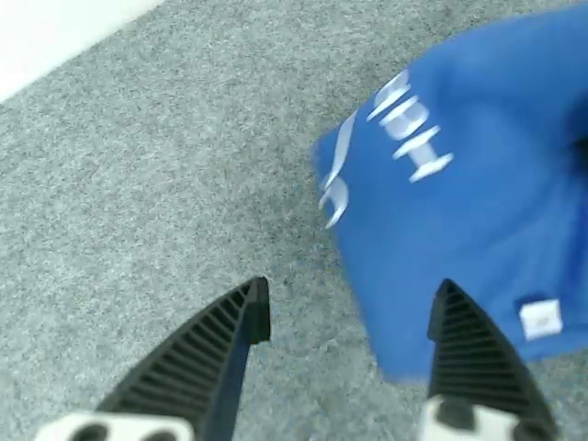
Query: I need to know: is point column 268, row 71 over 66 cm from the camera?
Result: no
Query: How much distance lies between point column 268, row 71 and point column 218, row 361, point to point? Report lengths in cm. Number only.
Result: 25.9
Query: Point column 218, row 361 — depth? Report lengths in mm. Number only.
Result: 96
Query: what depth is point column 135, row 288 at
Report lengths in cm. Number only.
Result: 27.0
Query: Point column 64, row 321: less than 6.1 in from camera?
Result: no
